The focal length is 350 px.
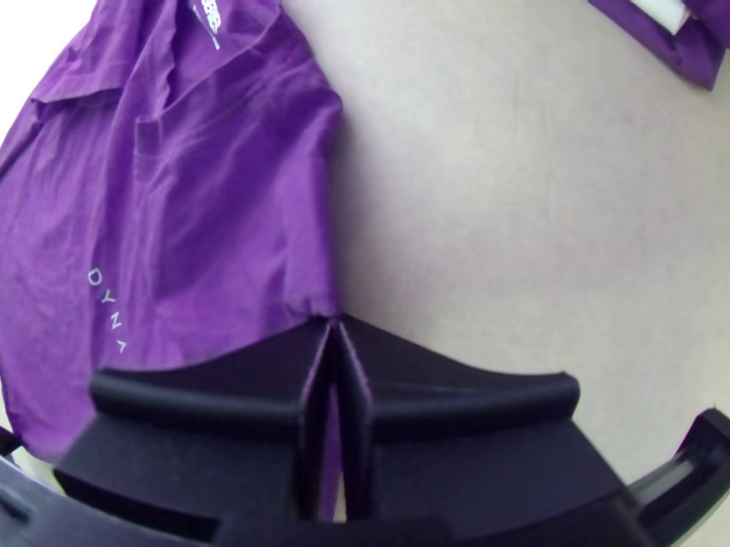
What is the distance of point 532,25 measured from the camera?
0.112 m

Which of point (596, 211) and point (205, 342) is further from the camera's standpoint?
point (205, 342)

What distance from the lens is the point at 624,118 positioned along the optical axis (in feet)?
0.343

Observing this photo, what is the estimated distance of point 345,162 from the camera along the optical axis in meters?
0.139

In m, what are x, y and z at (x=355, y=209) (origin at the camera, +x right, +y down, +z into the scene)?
(-0.004, -0.026, 0.139)

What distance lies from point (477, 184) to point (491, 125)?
2.5 cm

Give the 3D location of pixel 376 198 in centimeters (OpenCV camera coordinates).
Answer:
(0.5, -3.0, 13.6)

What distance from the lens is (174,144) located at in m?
0.132

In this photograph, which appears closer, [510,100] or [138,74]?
[510,100]

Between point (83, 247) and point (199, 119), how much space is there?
140 mm

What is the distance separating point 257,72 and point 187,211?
0.223ft

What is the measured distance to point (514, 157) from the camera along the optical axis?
0.120 m

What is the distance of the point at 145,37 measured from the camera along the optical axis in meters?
0.167

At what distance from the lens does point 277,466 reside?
3.6 cm

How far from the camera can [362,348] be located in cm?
7.1

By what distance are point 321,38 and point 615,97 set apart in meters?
0.139

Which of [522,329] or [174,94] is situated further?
[174,94]

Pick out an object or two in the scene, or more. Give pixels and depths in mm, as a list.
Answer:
- t-shirt [226,224]: 135 mm
